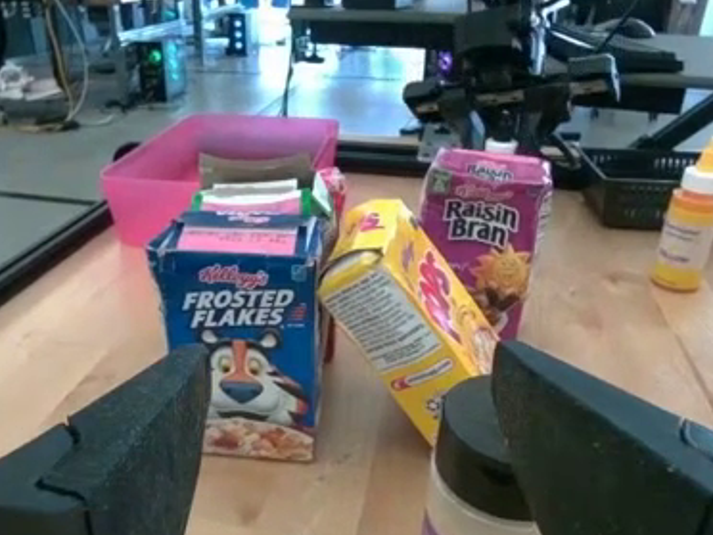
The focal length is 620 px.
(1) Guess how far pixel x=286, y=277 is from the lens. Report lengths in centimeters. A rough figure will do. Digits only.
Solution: 27
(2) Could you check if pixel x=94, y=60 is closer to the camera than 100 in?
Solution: No
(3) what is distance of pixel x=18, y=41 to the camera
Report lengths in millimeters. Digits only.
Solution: 4406
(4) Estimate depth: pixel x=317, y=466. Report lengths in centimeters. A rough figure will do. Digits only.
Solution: 32
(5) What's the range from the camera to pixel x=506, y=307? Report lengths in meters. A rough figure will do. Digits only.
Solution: 0.42
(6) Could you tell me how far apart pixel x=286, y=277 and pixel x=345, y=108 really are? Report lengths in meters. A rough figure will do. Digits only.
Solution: 3.82
